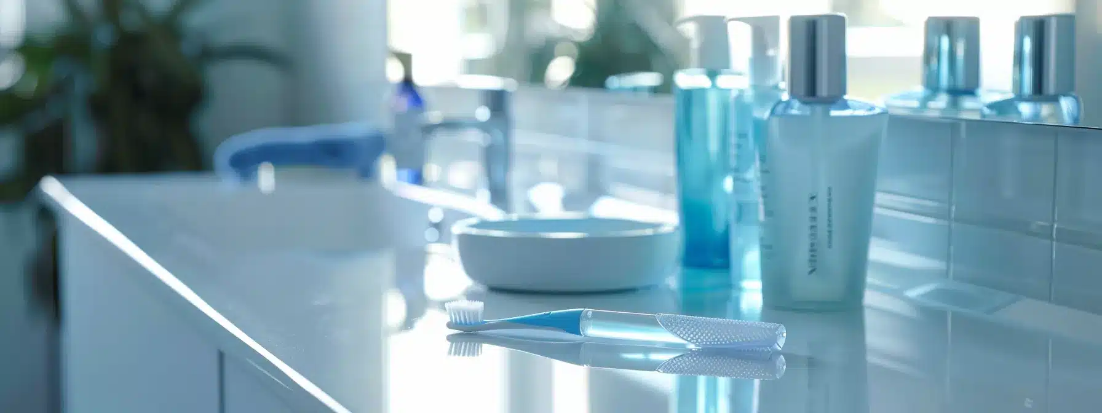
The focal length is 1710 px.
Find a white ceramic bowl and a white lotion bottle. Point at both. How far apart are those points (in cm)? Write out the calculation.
White ceramic bowl: pixel (566, 252), depth ~ 105.9 cm
White lotion bottle: pixel (818, 175), depth ~ 98.0 cm
Gap in the image plane ~ 15.0 cm
Depth gap = 105.9 - 98.0 = 7.9 cm
Straight-line distance = sqrt(gap in the image plane**2 + depth gap**2) = sqrt(15.0**2 + 7.9**2) = 17.0 cm
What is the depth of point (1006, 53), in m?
1.034
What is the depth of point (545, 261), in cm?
106.4
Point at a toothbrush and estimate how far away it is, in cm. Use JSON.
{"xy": [626, 327], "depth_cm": 91.5}
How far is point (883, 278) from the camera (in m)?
1.128
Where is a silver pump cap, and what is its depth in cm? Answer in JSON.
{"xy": [816, 58], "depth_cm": 98.0}
